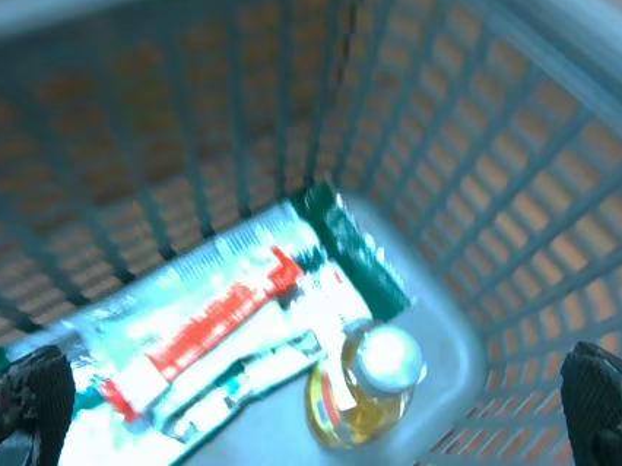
Prompt: Quick one: tapping the white-and-red tube near 218,327 to move it nearer the silver cap near 362,377. left or right side, as seen in the image?
(a) right
(b) left
Response: (b) left

Prompt: Taking error as where the robot ended minus where it should be, in image x increasing rightward: if it should be at the silver cap near 362,377 but ended at the white-and-red tube near 218,327, is the error negative or positive?
(a) positive
(b) negative
Response: (b) negative

Prompt: Were both items moved onto the same ray from the camera without changing their distances, which would be the occluded one, the white-and-red tube near 218,327 or the silver cap near 362,377?
(a) the silver cap
(b) the white-and-red tube
Response: (b) the white-and-red tube

Prompt: If this image were projected onto a see-through screen, is the teal basket near 554,233 on the left or right for viewers on the projector's side?
(a) left
(b) right
Response: (b) right

